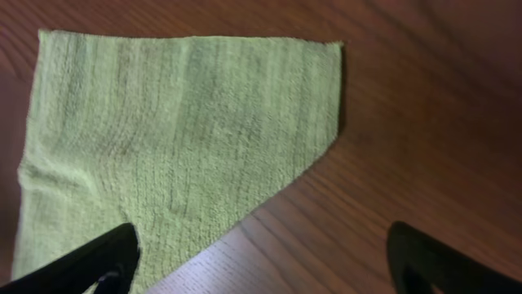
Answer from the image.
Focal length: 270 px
- How much approach distance remains between the fingertips and the green fabric at [180, 125]? Reply in plain English.
- Moving straight along its axis, the tool tip reaches the level of the green fabric at [180, 125] after 14.2 centimetres.
- For alignment with the green fabric at [180, 125], what lateral step should the arm take? Reply in plain English.
- The lateral shift required before the jaws line up with the green fabric at [180, 125] is 6.8 centimetres left.
